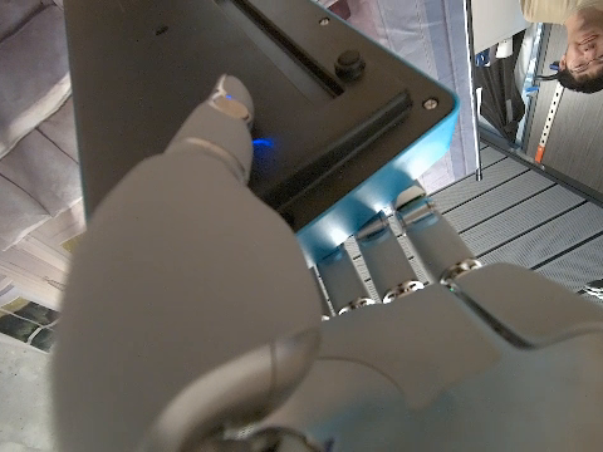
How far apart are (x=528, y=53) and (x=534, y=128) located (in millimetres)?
494

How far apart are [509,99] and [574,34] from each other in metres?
0.768

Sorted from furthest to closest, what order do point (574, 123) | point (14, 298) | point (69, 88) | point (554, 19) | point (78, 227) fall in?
1. point (574, 123)
2. point (554, 19)
3. point (14, 298)
4. point (78, 227)
5. point (69, 88)

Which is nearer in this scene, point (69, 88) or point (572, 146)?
point (69, 88)

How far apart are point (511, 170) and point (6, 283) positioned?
2920 mm

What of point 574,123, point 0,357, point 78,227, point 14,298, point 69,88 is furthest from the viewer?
point 574,123

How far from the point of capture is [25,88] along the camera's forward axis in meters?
0.610

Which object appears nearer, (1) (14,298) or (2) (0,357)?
(1) (14,298)

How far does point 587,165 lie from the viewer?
1720 mm

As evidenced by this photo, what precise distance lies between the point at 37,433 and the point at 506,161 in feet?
10.307

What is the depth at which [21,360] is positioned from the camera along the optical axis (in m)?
1.081

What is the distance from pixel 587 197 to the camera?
1.750 metres

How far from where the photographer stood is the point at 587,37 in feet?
4.168

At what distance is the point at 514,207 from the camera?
193.8 centimetres

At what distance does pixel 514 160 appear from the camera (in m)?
2.220

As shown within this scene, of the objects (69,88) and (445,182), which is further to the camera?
(445,182)

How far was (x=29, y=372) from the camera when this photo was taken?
3.564 feet

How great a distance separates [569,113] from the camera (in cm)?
172.2

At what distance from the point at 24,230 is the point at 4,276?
0.512 ft

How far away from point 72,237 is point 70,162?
0.232 metres

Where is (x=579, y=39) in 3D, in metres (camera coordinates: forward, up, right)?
(1.291, 0.832, 1.352)

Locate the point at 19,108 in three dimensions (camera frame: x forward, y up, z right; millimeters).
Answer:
(625, 221, -576)

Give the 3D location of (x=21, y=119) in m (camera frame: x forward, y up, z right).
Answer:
(0.636, 0.203, -0.582)
